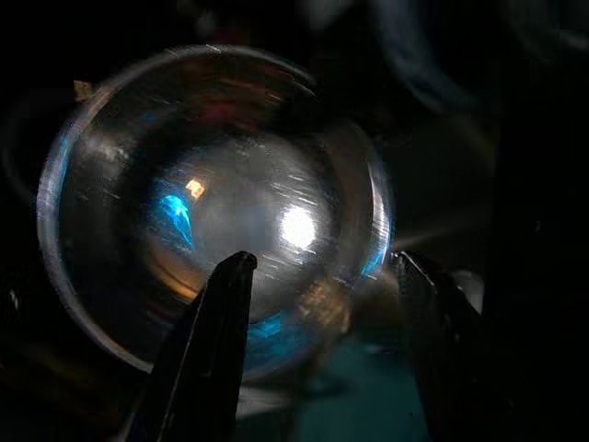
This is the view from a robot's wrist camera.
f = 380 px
### Find the depth of the surface at 231,50. Answer in centimeters.
19.0 centimeters

### Find the depth of the surface at 239,297. Answer in centimeters.
9.0 centimeters

### Find the depth of the bowl at 213,184. Answer in centimeters.
22.6 centimeters

